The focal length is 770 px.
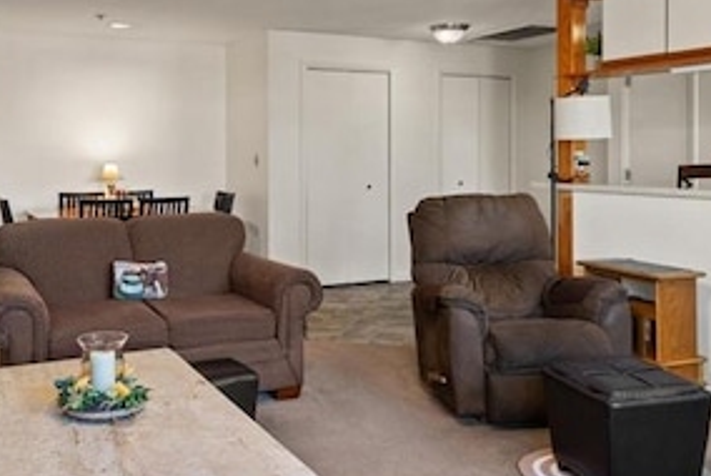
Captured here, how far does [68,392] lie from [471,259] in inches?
99.6

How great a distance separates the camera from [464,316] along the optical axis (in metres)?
3.60

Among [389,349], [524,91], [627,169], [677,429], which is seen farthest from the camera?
[524,91]

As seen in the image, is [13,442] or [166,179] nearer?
[13,442]

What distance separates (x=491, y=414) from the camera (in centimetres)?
360

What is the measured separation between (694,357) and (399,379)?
57.6 inches

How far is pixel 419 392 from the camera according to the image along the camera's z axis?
13.5 ft

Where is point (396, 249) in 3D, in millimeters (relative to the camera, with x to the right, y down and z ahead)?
(357, 80, 7422)

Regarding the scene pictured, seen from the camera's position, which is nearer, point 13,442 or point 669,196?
point 13,442

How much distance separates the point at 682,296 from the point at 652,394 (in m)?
1.31

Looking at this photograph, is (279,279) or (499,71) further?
(499,71)

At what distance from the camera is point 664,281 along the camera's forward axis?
396 centimetres

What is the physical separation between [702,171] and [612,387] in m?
3.26

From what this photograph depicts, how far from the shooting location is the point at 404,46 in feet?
23.6

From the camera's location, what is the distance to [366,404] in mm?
3907

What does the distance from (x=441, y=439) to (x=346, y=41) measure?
428 centimetres

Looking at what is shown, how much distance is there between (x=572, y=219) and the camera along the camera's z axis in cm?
472

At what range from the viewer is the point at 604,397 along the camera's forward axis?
2.85 meters

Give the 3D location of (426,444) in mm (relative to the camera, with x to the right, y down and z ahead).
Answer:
(279, 855, 3412)

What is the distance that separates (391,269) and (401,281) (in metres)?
0.15

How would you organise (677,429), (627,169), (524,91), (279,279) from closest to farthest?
(677,429)
(279,279)
(627,169)
(524,91)

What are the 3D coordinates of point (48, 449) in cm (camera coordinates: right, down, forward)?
(-80, 54, 197)

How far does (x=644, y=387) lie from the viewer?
2919mm
